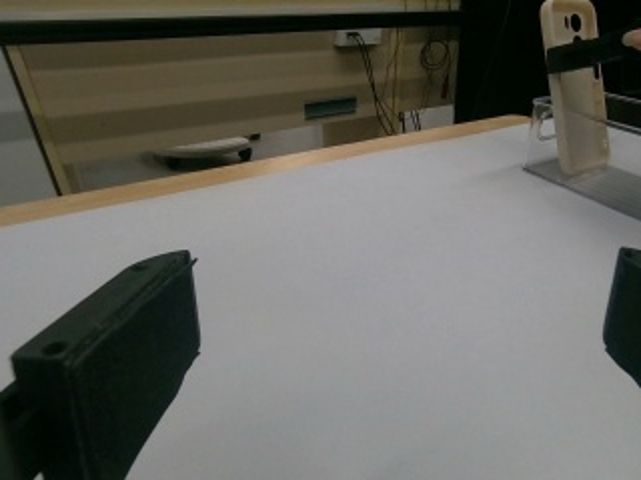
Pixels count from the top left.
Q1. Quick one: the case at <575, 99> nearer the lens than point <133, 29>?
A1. Yes

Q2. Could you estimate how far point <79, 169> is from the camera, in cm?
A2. 136.3

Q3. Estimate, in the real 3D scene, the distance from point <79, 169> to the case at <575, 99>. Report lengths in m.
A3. 1.369

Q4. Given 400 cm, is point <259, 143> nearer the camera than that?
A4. Yes

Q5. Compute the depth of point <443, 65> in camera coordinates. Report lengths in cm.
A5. 171.6

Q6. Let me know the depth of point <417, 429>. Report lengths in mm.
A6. 192

